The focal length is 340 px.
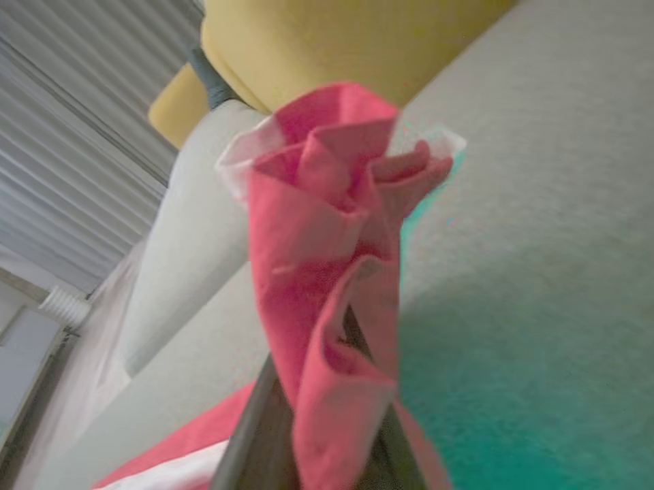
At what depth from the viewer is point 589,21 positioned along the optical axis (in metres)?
0.23

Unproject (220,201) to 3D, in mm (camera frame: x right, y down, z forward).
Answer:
(-203, -83, 641)

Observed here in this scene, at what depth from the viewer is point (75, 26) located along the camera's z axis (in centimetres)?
278.9

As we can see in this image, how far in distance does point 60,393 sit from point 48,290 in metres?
1.34

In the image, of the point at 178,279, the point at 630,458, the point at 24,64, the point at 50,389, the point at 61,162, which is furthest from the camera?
the point at 61,162

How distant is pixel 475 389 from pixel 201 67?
236.2cm

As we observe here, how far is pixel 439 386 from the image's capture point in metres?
0.13

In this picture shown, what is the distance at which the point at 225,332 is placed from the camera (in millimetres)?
279

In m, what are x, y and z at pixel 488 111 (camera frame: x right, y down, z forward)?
(0.109, -0.090, 0.235)

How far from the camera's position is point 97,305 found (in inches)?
117.64

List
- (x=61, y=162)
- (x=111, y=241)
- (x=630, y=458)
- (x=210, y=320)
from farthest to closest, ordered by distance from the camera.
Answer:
(x=111, y=241) → (x=61, y=162) → (x=210, y=320) → (x=630, y=458)

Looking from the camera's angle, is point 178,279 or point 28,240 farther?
point 28,240

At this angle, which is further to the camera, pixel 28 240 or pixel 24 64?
pixel 28 240

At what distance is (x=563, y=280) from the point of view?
13.1 centimetres

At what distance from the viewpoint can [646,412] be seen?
93 millimetres

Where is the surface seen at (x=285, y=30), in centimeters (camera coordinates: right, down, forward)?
(-5.0, -25.3, 41.2)

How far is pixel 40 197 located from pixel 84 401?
2535 mm

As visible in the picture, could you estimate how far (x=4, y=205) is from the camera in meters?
3.10

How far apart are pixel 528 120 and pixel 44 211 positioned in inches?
166.36

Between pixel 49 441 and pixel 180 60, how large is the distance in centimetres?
311.4

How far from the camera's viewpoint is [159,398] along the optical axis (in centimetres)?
28.5

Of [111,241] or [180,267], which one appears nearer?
[180,267]

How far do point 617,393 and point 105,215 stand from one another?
161.65 inches
